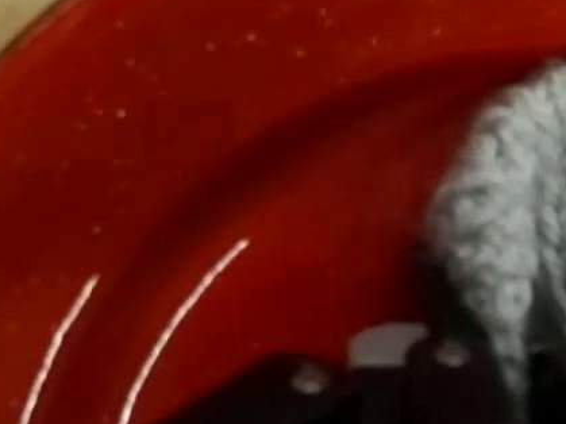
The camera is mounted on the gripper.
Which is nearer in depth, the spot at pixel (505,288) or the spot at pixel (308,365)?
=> The spot at pixel (308,365).
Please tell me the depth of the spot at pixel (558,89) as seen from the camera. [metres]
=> Approx. 0.158 meters.
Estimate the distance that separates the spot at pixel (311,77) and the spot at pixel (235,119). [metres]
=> Approx. 0.014 meters.
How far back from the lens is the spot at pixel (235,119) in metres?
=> Approx. 0.157 meters.
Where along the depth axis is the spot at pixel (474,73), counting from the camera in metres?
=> Approx. 0.162 meters.
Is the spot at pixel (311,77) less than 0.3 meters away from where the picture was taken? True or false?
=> True.
